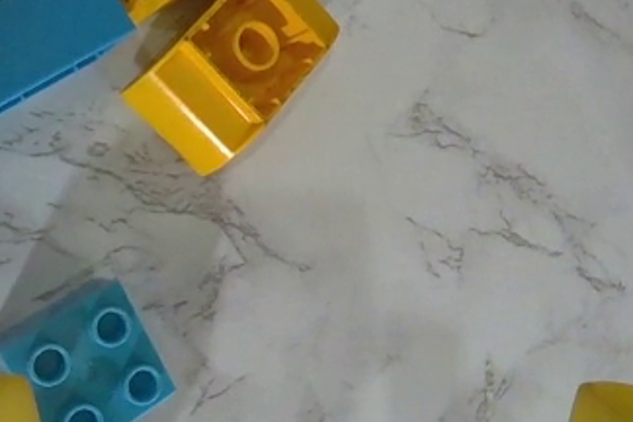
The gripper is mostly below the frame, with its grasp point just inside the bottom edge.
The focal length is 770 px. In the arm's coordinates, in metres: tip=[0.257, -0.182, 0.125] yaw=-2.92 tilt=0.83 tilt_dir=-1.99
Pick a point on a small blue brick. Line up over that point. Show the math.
Small blue brick: at (84, 372)
Going straight down, the gripper lands at: (79, 348)
Offset right in the picture: about 0.002 m
Offset up in the picture: about -0.006 m
Picture right, in the arm's axes = (cos(yaw), sin(yaw)) = (cos(-2.92), sin(-2.92)) = (-0.976, -0.220)
Picture up, in the arm's axes = (-sin(yaw), cos(yaw)) = (0.220, -0.976)
Move = offset right * picture right + offset up * picture up = 0.002 * (-0.976, -0.220) + (-0.006) * (0.220, -0.976) = (-0.003, 0.005) m
New position = tip + move = (0.257, -0.182) + (-0.003, 0.005) = (0.254, -0.177) m
Length of the move = sqrt((-0.003)^2 + 0.005^2) = 0.006 m
Lined up before the move (within 0.02 m)? 0.006 < 0.02, so yes
